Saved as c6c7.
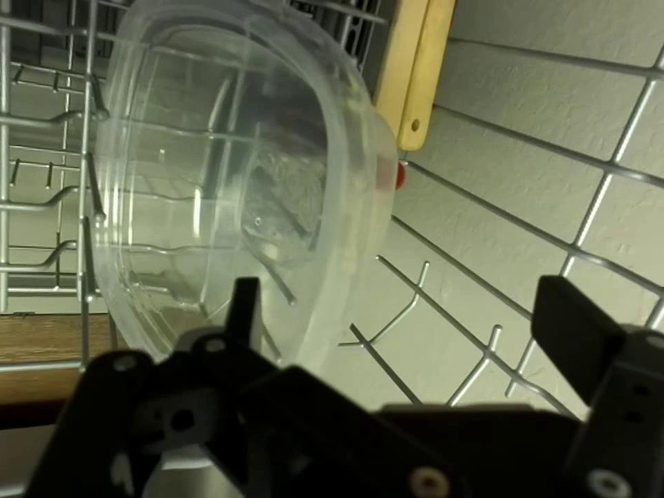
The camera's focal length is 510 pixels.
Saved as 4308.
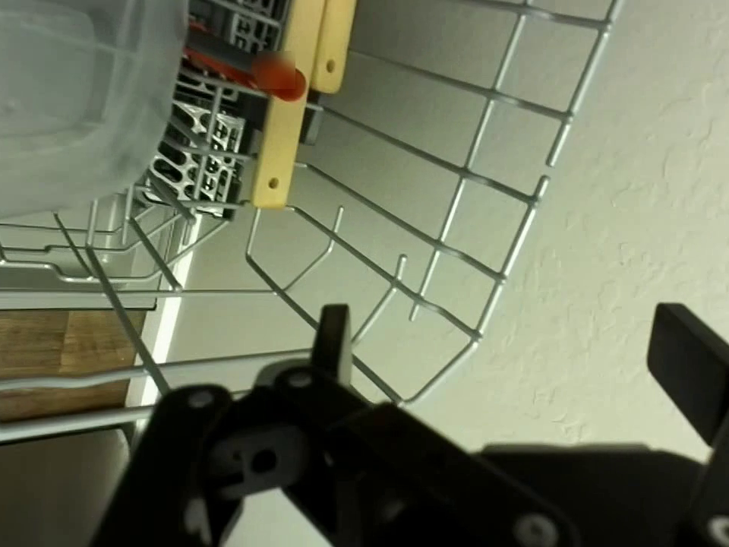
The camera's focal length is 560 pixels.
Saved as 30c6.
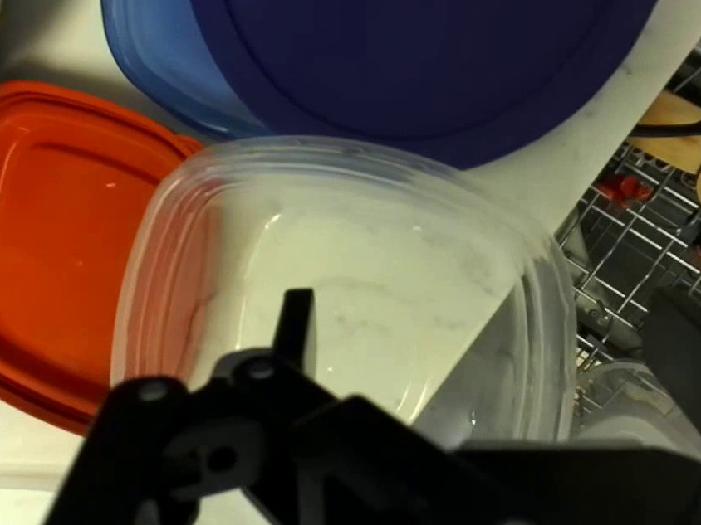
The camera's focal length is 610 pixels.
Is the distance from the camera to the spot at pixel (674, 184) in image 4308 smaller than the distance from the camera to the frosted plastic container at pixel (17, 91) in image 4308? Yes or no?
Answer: no
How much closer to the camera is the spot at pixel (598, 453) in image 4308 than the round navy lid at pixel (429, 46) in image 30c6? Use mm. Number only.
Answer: 144
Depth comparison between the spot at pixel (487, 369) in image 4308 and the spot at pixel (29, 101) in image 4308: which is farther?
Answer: spot at pixel (487, 369) in image 4308
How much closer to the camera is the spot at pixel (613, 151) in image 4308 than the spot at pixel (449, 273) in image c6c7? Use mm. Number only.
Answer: 116
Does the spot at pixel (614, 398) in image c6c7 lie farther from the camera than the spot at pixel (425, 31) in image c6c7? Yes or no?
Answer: no
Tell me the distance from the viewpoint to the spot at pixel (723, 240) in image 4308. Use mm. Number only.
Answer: 316
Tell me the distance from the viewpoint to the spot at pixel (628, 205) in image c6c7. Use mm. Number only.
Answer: 358
